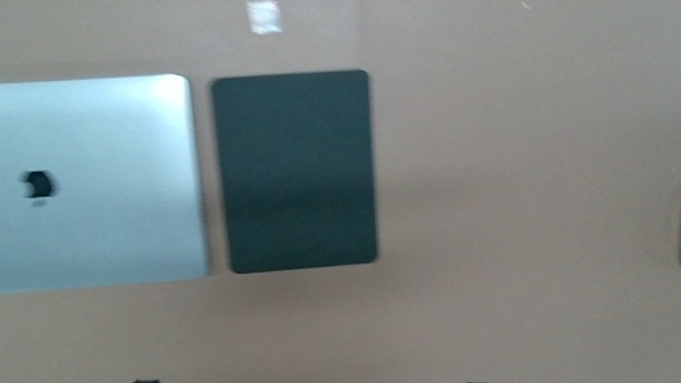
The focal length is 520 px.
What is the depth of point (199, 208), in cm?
53.3
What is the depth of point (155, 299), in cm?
55.8
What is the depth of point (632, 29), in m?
0.538
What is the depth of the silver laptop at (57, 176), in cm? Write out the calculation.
Actual size ~ 21.3 cm
Endpoints: (52, 82), (63, 288)
Apparent size = sqrt((63 - 52)**2 + (288 - 82)**2) = 206 px
Distance from the camera = focal length * actual size / apparent size = 520 * 21.3 / 206 = 53.8 cm
